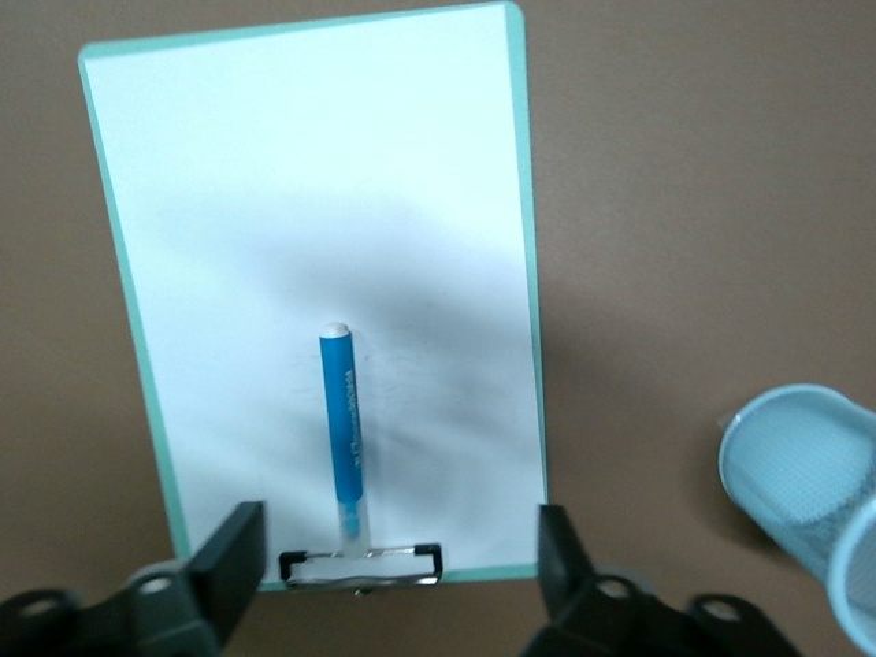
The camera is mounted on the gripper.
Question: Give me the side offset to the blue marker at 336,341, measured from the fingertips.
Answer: left 0.042 metres

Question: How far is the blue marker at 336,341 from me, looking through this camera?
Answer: ~0.274 metres

